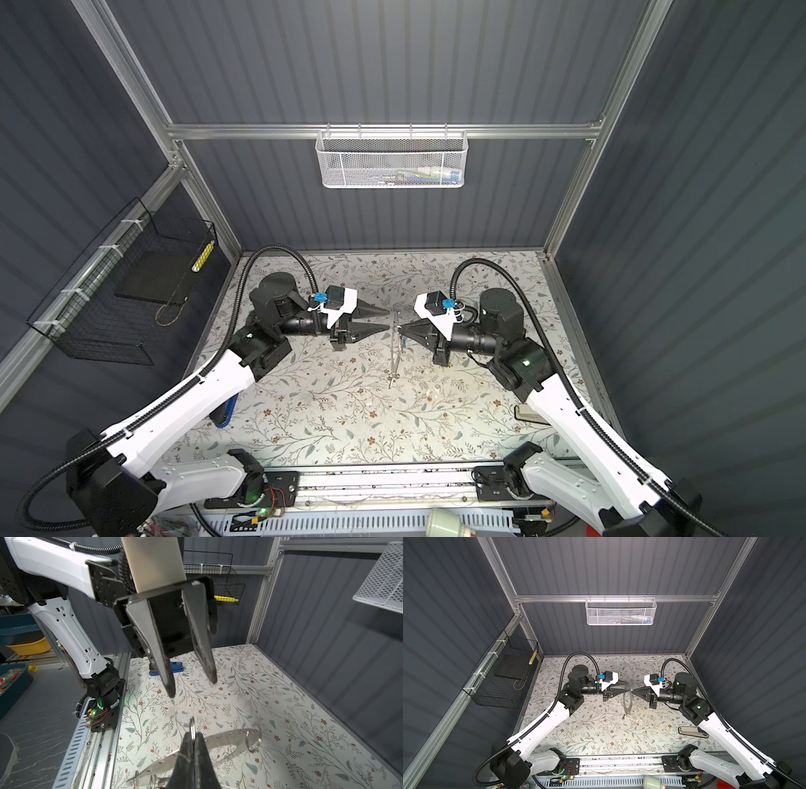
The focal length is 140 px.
- distance camera point <254, 687>
A rough figure will do.
- Roughly 591 mm from the viewpoint.
- What's the z-distance of point <49, 764> from the camera? A rough figure will do.
- 362 mm or so.
- Estimate depth: point <237, 704>. A rough figure will do.
- 522 mm, roughly.
